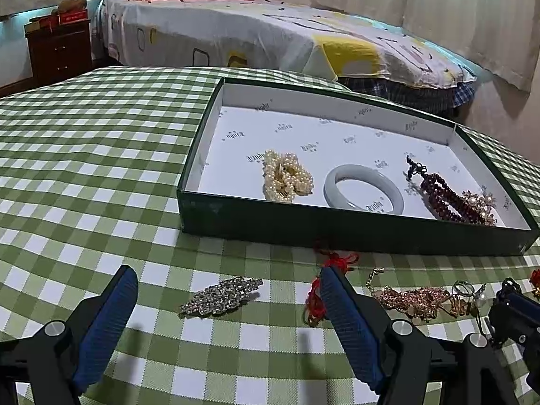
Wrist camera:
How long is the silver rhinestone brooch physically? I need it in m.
0.048 m.
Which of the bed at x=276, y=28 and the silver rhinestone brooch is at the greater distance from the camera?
The bed.
